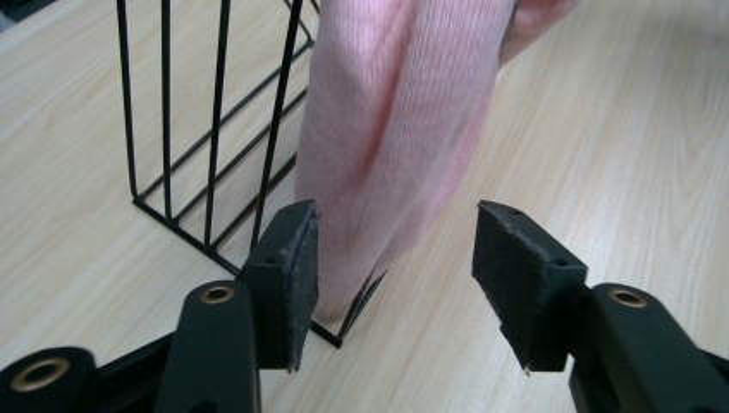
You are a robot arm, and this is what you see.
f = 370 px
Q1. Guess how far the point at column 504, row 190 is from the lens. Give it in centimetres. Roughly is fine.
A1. About 26 centimetres.

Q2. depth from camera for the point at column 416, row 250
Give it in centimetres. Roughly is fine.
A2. About 24 centimetres.

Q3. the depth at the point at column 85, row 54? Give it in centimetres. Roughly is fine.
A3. About 32 centimetres.

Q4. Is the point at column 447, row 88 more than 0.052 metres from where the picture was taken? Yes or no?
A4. Yes.

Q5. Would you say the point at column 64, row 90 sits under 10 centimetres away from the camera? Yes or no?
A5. No.

